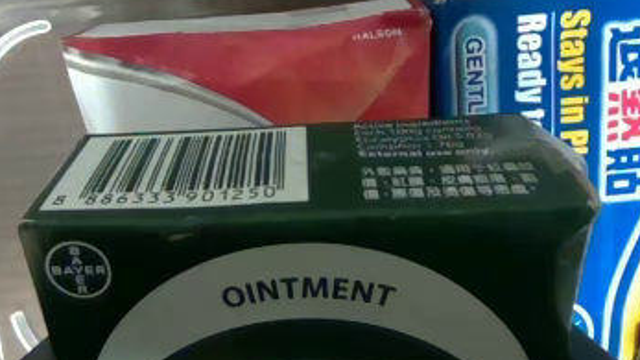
dist the red box at 253,72 to the dark green Zam-Buk ointment box at 310,255?

2.1 inches.

Tell which is farther away: the dark green Zam-Buk ointment box at 310,255 or the surface at 497,19.

The surface at 497,19.

From this vantage point, how far off is the red box at 253,72?

4.2 inches.

